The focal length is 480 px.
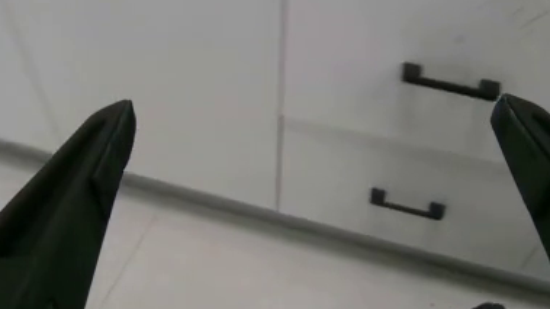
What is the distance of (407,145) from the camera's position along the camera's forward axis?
0.558 meters

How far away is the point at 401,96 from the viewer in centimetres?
51.1

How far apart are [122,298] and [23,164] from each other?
334mm

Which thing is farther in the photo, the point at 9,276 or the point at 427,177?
the point at 427,177

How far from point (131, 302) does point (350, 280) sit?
338 mm

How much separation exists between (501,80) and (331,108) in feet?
0.598

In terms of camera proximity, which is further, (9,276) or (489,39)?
(489,39)

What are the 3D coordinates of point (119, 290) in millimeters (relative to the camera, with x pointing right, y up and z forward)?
(-237, -209, 732)

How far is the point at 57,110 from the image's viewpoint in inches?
27.65

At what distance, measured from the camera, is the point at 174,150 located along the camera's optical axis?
684 mm

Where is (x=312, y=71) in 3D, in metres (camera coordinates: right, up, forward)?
(0.043, 0.092, 0.520)

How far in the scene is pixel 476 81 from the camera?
47.3cm

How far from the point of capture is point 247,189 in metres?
0.701

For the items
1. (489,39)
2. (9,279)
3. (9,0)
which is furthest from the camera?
(9,0)

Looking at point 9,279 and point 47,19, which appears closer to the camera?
point 9,279

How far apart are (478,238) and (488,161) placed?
0.147 m

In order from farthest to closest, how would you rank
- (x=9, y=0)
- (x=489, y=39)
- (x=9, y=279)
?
(x=9, y=0) > (x=489, y=39) > (x=9, y=279)

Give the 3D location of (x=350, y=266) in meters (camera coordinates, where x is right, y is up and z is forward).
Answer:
(0.122, -0.179, 0.755)

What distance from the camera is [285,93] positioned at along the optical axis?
553 millimetres

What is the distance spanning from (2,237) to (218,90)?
508 mm

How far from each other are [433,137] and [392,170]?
0.076 meters

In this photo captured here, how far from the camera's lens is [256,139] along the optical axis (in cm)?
62.2

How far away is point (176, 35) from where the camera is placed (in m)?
0.541
